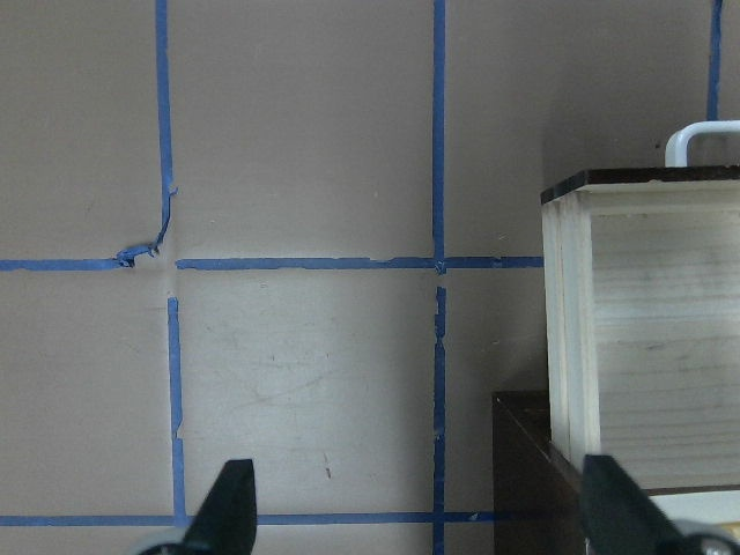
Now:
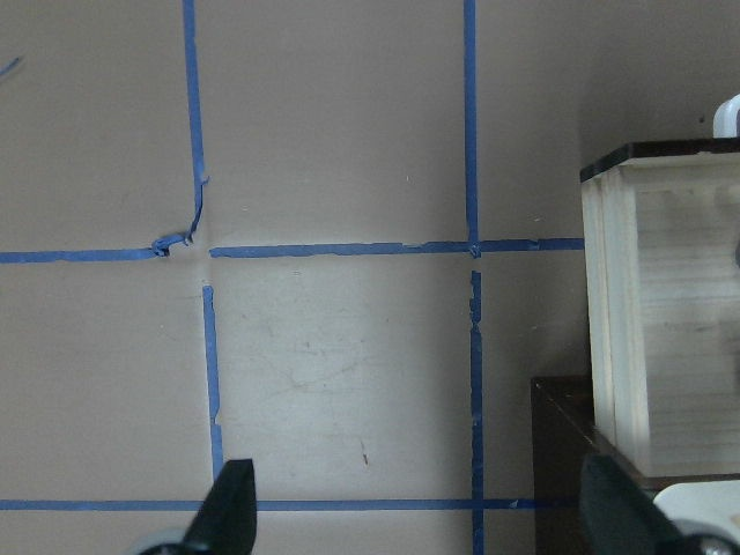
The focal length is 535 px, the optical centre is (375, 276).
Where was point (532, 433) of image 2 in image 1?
[493, 447]
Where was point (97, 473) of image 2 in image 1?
[54, 487]
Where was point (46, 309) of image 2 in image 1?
[5, 318]
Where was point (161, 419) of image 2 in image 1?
[121, 431]
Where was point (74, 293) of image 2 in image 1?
[35, 302]
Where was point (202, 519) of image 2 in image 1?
on the gripper
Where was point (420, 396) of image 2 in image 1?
[384, 409]
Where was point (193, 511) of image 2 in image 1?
[152, 526]
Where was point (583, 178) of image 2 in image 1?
[543, 201]
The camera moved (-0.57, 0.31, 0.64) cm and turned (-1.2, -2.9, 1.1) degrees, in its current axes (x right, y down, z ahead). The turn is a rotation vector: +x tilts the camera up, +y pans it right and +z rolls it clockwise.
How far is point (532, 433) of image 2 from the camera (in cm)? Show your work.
Same point in image 1: (493, 447)
Lens distortion: small
Corrected for the turn = (493, 447) rotated by (1.2, 2.9, -1.1) degrees = (524, 434)
Shift in x = 524 − 532 = -8 px, too small to triangulate
Depth by eye ≈ 48.9 cm
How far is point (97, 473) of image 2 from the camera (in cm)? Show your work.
Same point in image 1: (54, 487)
Lens distortion: small
Corrected for the turn = (54, 487) rotated by (1.2, 2.9, -1.1) degrees = (96, 474)
Shift in x = 96 − 97 = -1 px, too small to triangulate
Depth by eye ≈ 50.7 cm
